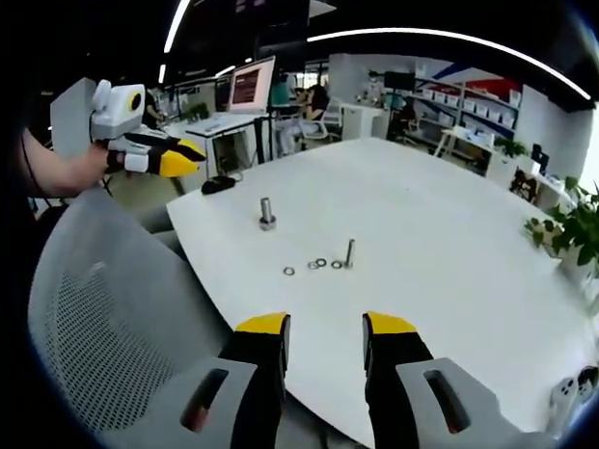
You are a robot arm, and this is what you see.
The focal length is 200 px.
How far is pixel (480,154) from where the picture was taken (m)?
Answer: 2.96 m.
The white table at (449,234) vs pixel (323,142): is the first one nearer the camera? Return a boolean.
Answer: True
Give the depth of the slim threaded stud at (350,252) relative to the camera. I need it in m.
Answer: 0.32 m.
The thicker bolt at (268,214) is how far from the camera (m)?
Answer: 0.41 m.
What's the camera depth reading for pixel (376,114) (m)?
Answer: 3.33 m.
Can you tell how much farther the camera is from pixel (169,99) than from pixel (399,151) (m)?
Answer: 2.89 m.
